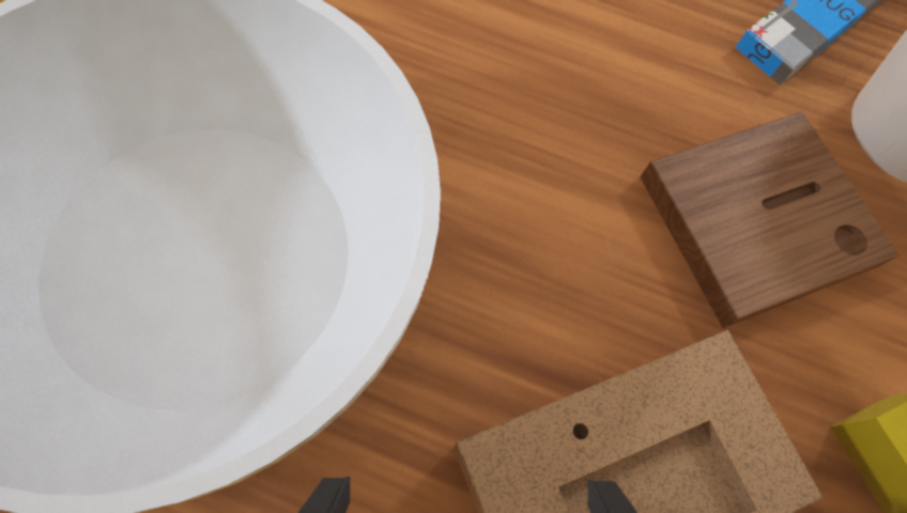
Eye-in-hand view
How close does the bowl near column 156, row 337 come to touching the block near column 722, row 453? About 1.4 inches.
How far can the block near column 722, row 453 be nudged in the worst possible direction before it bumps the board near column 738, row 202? About 0.4 inches.
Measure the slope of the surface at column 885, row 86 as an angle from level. About 81 degrees.
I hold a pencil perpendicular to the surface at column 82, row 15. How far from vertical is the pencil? About 80 degrees.
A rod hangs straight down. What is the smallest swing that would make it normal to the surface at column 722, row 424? About 0 degrees.
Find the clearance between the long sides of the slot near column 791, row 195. About 0.2 inches.
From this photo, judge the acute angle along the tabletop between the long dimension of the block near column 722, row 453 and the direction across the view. About 22 degrees.
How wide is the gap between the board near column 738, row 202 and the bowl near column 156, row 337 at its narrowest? About 3.8 inches.
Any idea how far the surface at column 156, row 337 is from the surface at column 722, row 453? About 7.7 inches.
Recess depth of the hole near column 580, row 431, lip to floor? About 0.4 inches.
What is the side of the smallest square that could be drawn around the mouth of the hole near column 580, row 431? About 0.2 inches.
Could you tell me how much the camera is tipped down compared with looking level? About 68 degrees.
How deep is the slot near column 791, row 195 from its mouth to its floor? About 0.2 inches.
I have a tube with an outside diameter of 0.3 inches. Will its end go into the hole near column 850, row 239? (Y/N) Y.
